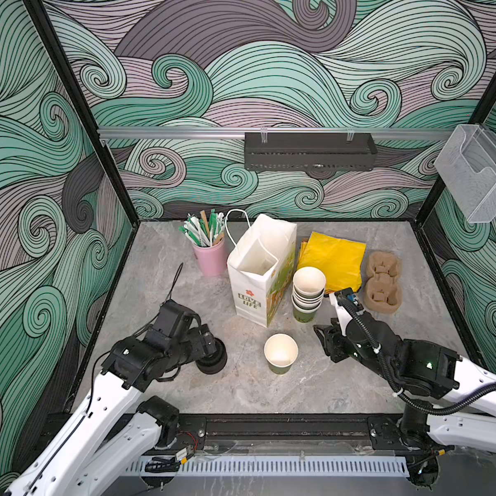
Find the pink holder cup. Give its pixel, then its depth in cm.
(212, 261), 101.9 cm
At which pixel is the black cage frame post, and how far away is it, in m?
(41, 16), 0.727 m
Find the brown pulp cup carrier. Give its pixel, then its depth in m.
(383, 294), 0.972 m
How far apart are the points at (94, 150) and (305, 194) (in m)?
0.76
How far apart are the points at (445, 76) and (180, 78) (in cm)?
75.5
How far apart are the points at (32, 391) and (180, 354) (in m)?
0.43
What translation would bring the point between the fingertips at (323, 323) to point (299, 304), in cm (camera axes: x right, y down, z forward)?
-4.1, -2.2, 12.1
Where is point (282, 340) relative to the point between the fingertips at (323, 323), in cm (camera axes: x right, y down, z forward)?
-9.1, 6.7, 8.2
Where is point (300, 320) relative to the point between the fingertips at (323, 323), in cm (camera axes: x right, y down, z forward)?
-3.0, 4.3, 20.5
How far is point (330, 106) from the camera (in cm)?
91.9
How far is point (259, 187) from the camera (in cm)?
116.7
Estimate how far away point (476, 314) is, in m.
0.96
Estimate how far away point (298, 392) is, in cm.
81.5
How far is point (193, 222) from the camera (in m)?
0.94
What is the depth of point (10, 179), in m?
0.67
